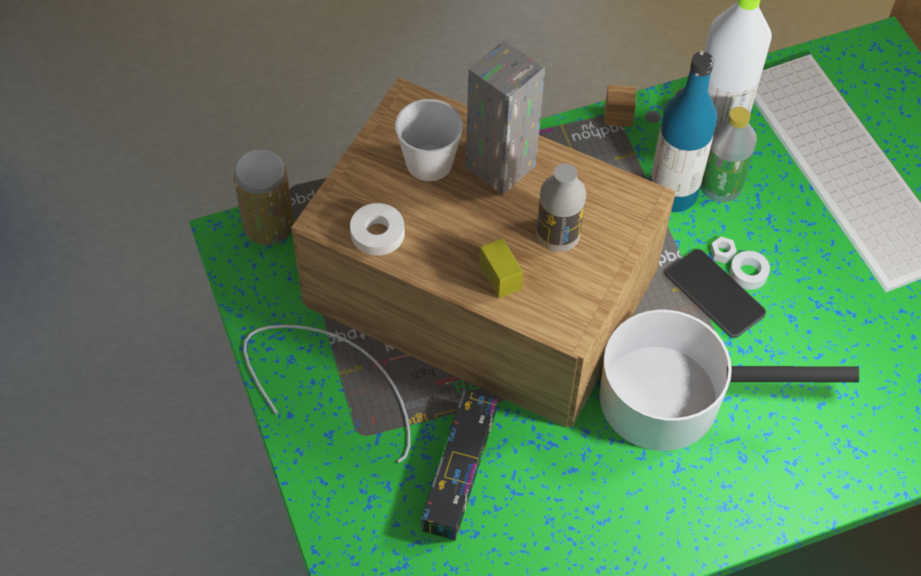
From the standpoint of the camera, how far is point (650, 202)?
6.544 ft

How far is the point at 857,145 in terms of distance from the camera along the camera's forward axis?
2274 mm

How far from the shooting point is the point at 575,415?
200.2cm

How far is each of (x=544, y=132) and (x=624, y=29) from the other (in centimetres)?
112.9

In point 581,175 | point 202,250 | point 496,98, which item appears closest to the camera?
point 496,98

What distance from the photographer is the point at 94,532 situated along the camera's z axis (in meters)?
2.671

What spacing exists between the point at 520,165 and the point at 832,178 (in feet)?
1.806

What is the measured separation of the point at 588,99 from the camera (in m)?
3.234

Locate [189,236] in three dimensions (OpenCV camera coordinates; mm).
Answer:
(-557, -106, 3024)

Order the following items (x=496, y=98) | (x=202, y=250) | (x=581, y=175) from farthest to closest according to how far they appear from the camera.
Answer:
(x=202, y=250), (x=581, y=175), (x=496, y=98)

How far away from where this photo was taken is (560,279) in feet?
6.319

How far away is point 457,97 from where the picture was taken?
3.232 m

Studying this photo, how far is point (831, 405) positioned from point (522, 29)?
154.2cm

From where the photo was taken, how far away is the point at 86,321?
9.550 feet

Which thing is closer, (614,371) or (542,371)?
(542,371)

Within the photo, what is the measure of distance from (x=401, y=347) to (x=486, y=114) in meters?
0.377

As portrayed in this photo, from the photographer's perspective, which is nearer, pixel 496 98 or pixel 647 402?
pixel 496 98

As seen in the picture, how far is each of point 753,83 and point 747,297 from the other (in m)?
0.313

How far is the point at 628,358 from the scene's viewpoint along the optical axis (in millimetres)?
2078

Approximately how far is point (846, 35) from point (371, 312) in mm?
961

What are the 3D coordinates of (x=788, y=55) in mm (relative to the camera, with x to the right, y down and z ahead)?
(535, -378, 2393)

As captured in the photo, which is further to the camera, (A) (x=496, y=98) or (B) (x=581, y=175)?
(B) (x=581, y=175)

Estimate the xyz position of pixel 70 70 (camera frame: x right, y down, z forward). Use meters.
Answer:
(-0.866, -0.481, 3.258)
